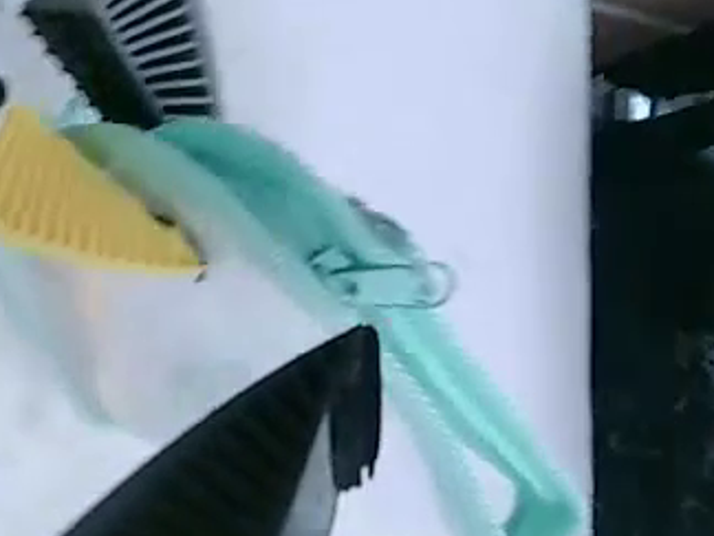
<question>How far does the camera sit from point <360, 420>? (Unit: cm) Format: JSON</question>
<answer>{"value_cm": 13.4}</answer>
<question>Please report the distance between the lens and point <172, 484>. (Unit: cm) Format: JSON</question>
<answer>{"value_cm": 10.8}</answer>
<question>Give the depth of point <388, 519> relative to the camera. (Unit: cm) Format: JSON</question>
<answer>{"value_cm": 46.1}</answer>
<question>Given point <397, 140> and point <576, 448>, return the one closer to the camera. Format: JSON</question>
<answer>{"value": "point <397, 140>"}</answer>
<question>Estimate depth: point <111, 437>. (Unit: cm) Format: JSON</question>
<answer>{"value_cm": 36.8}</answer>
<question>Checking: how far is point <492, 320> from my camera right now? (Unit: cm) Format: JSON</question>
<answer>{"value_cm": 52.0}</answer>
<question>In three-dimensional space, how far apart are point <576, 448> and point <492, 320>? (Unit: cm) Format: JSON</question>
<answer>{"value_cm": 10.3}</answer>
